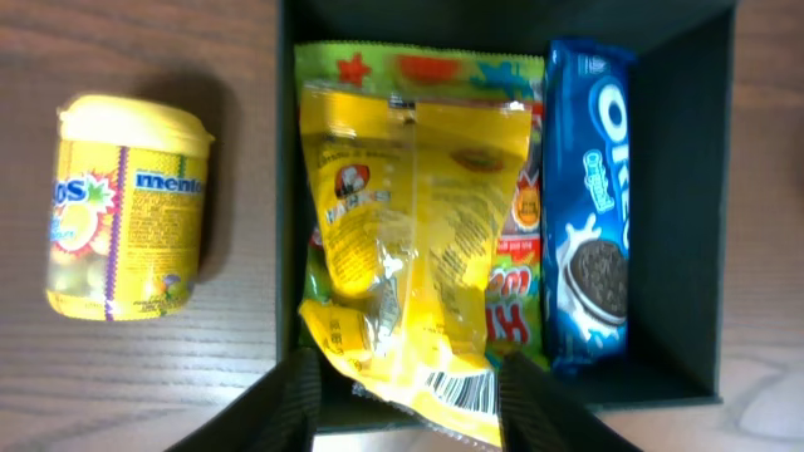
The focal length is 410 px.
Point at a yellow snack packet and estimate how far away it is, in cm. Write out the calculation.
Position in the image: (415, 167)
Endpoints: (387, 400), (417, 103)
Span in the image = √((417 − 387)² + (400 − 103)²) = 299 px
Physical span ≈ 13.7 cm
Depth = focal length × physical span ÷ span in the image = 410 × 13.7 ÷ 299 = 18.8 cm
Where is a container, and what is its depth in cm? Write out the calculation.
Position in the image: (130, 183)
Endpoints: (119, 319), (137, 100)
Span in the image = √((137 − 119)² + (319 − 100)²) = 220 px
Physical span ≈ 9.0 cm
Depth = focal length × physical span ÷ span in the image = 410 × 9.0 ÷ 220 = 16.8 cm
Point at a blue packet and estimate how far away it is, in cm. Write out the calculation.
Position in the image: (584, 163)
Endpoints: (543, 203), (629, 205)
Span in the image = √((629 − 543)² + (205 − 203)²) = 86 px
Physical span ≈ 4.3 cm
Depth = focal length × physical span ÷ span in the image = 410 × 4.3 ÷ 86 = 20.5 cm
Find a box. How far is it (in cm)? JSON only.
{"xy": [673, 30], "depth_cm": 19.9}
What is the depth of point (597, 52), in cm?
21.4
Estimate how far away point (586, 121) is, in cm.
21.1
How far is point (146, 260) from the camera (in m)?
0.168
